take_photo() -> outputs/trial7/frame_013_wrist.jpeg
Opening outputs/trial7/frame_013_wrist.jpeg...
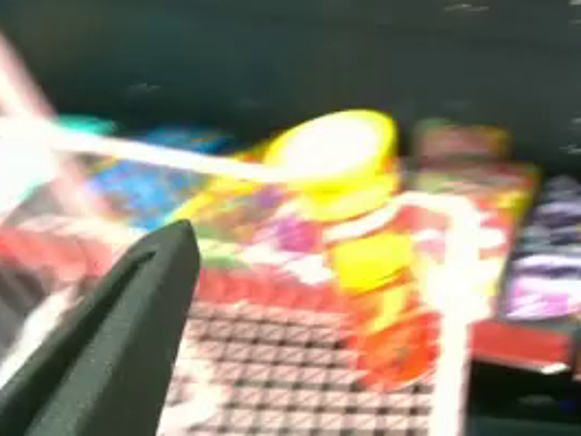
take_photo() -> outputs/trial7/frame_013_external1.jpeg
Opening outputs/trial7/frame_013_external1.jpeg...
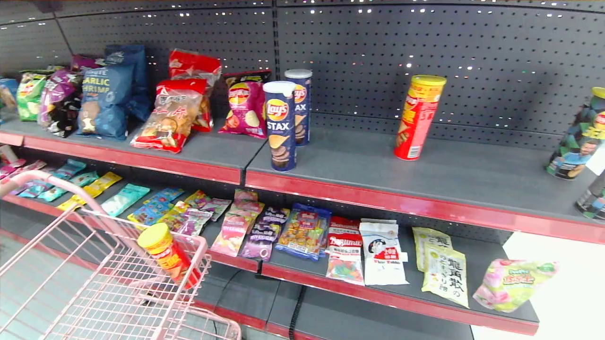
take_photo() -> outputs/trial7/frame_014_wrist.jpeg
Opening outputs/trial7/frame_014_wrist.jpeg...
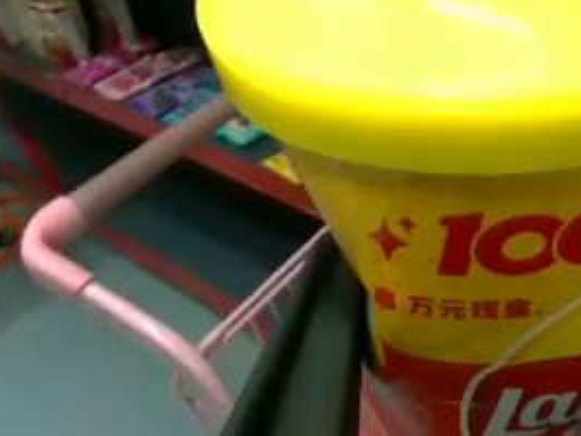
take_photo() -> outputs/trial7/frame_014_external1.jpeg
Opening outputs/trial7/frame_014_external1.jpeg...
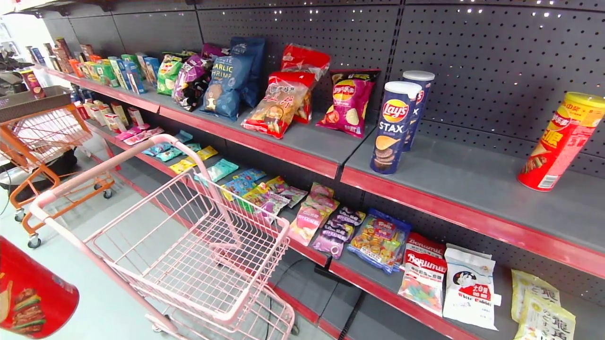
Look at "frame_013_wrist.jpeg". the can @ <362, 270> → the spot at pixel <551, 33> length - 0.481 m.
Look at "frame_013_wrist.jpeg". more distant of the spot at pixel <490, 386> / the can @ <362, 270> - The spot at pixel <490, 386>.
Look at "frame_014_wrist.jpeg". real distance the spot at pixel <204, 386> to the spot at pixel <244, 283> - 1.314 m.
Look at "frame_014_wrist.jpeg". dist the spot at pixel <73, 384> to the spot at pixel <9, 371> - 0.193 m.
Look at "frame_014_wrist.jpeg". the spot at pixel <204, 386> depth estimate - 0.519 m.
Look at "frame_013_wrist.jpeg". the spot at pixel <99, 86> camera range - 1.131 m.
